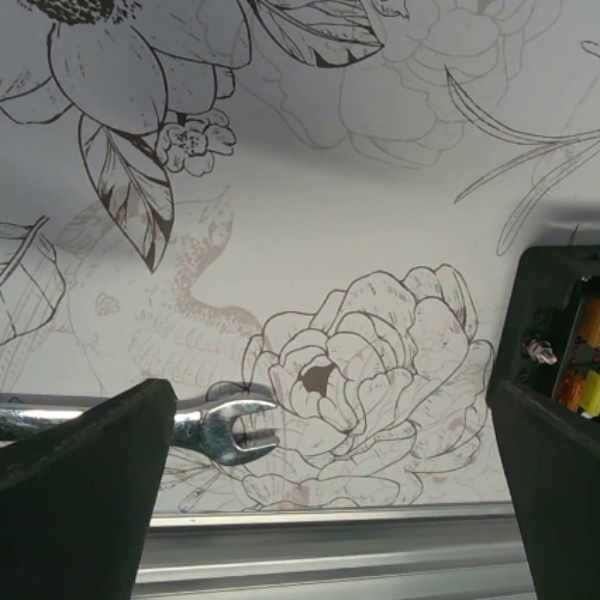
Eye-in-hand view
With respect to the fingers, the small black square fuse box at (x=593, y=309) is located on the right.
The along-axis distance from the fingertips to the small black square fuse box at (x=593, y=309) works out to 6.6 cm.
